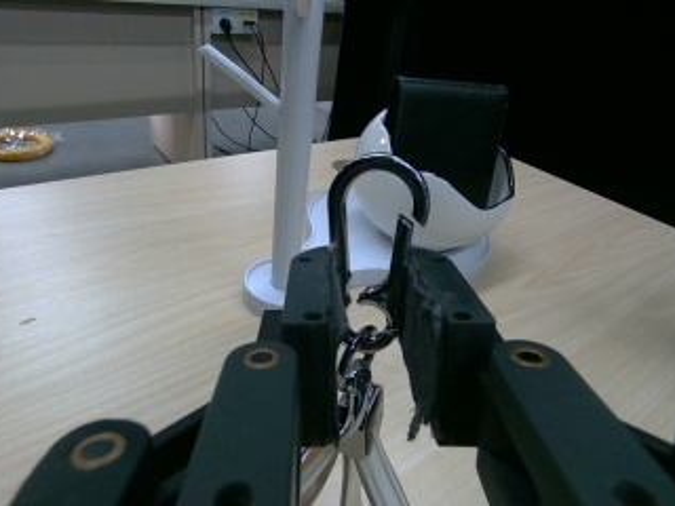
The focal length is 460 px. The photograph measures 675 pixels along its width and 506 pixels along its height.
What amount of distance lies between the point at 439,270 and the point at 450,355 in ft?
0.076

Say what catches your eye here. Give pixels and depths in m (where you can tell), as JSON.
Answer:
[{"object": "white stand", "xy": [294, 148], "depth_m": 0.265}, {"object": "metal keychain clasp", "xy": [374, 226]}]

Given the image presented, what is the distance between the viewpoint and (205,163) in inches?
20.45

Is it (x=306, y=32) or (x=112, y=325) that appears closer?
(x=306, y=32)

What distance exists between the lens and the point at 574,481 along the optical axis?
4.9 cm

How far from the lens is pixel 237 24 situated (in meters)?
1.508

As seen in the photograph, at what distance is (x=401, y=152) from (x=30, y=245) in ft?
0.966

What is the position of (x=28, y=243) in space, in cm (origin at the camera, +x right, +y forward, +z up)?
(-24.0, 35.1, 0.7)

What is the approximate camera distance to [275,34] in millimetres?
1621

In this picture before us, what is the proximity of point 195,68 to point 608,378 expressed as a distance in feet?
5.087

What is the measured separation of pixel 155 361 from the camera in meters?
0.270

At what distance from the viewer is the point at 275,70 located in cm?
170.4

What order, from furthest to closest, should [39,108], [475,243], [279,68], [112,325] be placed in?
1. [279,68]
2. [39,108]
3. [475,243]
4. [112,325]

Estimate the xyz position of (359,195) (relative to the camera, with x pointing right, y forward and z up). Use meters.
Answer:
(0.018, 0.381, 0.048)

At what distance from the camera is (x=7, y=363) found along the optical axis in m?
0.254

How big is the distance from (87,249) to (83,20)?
1209mm

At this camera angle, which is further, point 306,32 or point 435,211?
point 435,211

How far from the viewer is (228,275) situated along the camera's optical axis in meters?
0.350
